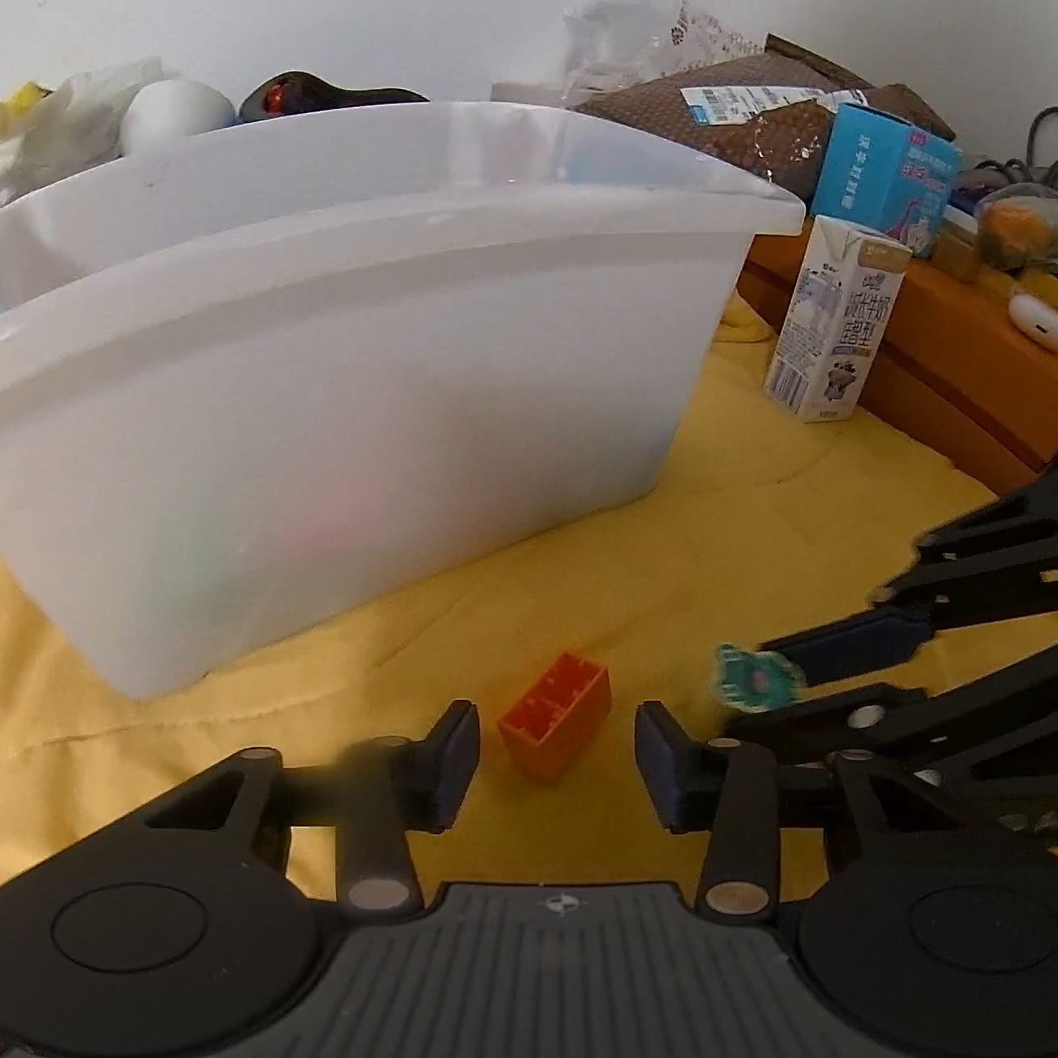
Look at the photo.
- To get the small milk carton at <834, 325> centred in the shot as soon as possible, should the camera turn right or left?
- Right.
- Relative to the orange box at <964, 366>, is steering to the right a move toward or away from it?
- Toward.
